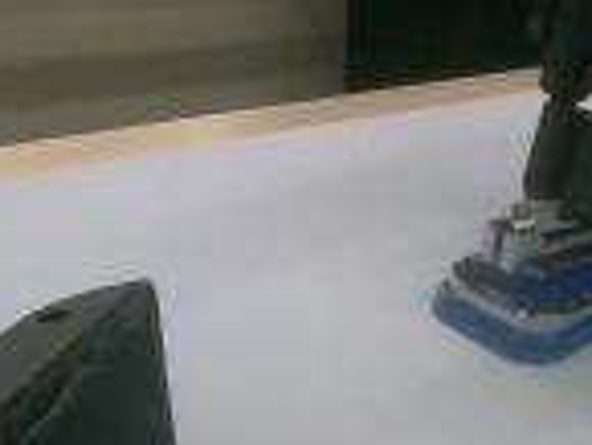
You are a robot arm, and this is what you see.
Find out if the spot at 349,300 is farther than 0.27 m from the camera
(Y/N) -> Y.
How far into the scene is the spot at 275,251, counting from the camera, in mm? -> About 374 mm.
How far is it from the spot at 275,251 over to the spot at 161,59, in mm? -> About 1413 mm.
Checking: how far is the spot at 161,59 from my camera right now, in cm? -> About 173.3 cm.
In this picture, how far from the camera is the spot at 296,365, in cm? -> About 29.7 cm.
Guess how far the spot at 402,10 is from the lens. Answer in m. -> About 1.530 m.
